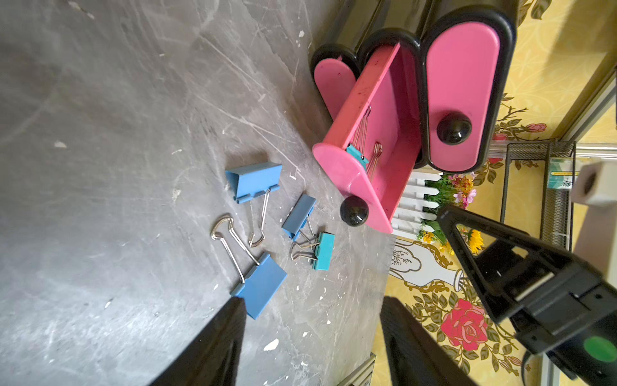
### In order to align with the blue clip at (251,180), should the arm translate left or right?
Left.

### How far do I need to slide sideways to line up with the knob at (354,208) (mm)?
Right 45 mm.

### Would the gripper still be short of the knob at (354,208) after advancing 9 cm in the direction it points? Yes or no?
Yes.

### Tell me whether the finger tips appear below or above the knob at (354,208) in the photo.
Below.

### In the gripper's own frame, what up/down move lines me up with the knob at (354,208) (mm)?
Down 27 mm.

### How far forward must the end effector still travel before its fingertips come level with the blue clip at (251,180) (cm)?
10.8 cm.

